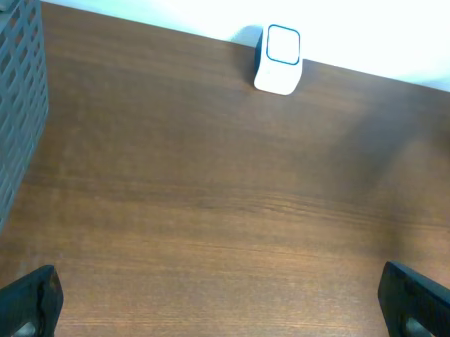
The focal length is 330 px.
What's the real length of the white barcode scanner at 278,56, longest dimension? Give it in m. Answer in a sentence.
Based on the photo, the length of the white barcode scanner at 278,56 is estimated at 0.138 meters.

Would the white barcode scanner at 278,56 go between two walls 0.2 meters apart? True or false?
true

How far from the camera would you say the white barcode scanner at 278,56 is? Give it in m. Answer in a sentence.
The white barcode scanner at 278,56 lies at roughly 0.654 meters from the camera.

